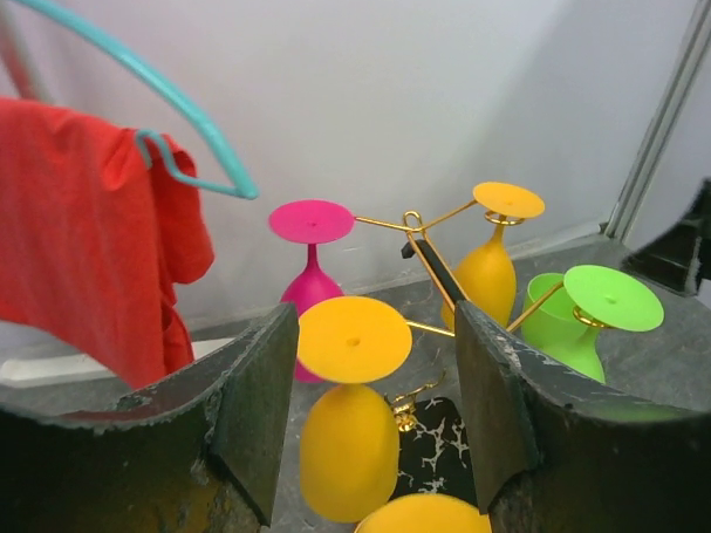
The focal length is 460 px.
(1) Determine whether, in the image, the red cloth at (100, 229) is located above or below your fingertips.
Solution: above
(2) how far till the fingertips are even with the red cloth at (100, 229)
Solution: 0.119 m
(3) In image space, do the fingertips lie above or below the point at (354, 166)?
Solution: below
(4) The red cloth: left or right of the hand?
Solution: left
